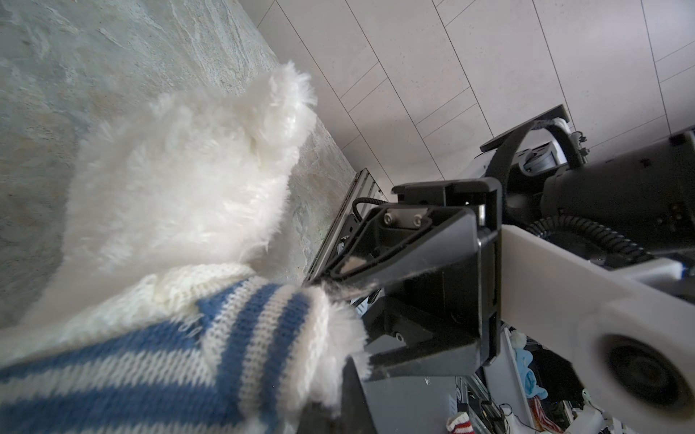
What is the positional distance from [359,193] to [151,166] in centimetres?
53.2

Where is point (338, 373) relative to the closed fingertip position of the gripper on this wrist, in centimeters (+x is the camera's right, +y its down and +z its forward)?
(0.2, -1.1, -2.2)

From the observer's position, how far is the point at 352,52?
0.556m

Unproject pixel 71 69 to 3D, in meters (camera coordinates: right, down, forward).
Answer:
(-0.259, -0.149, 0.239)

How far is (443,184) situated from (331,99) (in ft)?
1.878

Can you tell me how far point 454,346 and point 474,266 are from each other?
1.50 inches

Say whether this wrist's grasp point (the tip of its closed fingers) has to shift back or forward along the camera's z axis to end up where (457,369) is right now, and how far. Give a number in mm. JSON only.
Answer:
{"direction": "forward", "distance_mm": 27}

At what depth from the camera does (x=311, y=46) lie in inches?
22.55

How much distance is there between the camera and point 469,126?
1.885ft

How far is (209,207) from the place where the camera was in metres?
0.103

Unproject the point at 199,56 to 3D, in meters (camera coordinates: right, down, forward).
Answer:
(-0.208, -0.250, 0.372)

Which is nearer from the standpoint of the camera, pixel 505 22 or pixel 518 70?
pixel 505 22

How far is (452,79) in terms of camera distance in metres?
0.532

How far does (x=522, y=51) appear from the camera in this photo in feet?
1.568

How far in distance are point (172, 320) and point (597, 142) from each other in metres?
0.791

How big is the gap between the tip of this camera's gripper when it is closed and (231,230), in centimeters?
7.0

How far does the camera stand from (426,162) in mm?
648

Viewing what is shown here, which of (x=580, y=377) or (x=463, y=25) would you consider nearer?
(x=580, y=377)

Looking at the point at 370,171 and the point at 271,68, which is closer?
the point at 271,68

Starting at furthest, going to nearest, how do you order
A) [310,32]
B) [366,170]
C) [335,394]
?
[366,170]
[310,32]
[335,394]

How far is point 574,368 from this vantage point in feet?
0.311

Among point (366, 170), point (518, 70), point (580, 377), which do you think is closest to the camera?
point (580, 377)

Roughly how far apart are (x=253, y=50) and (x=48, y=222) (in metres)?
0.446

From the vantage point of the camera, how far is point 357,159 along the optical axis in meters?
0.693

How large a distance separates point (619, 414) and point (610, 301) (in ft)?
0.113

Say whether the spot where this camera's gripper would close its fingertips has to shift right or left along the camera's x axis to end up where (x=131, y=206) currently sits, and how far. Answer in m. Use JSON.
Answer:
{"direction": "left", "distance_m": 0.077}

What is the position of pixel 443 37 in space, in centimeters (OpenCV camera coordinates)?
(22.2, -37.1, 49.7)
